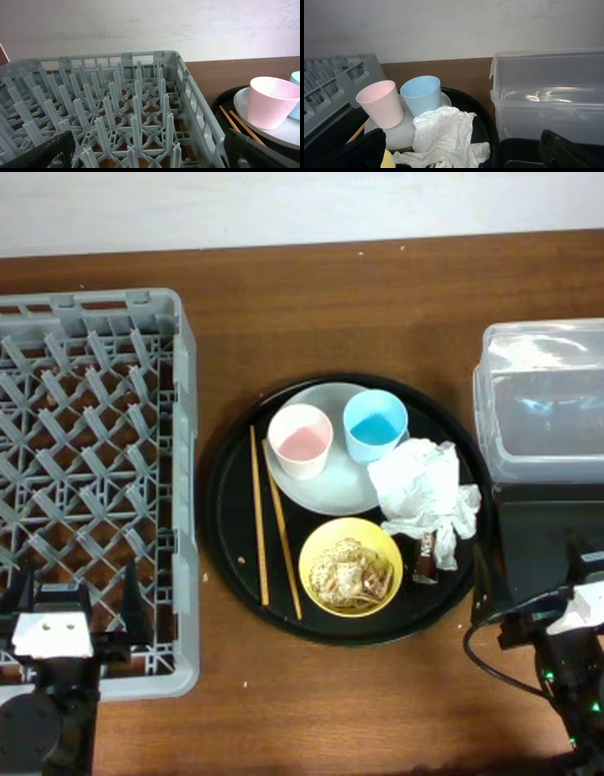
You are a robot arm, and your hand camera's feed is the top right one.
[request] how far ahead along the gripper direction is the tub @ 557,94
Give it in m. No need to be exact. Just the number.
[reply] 0.25
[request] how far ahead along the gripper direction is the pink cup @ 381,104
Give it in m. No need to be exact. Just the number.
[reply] 0.18
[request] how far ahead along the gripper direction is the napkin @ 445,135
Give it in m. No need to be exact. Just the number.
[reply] 0.11
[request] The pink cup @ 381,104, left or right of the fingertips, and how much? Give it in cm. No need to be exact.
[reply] 15 to the left
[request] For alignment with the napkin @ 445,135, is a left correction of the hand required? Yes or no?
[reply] Yes
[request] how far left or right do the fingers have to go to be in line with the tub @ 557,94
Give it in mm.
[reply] 217 to the right
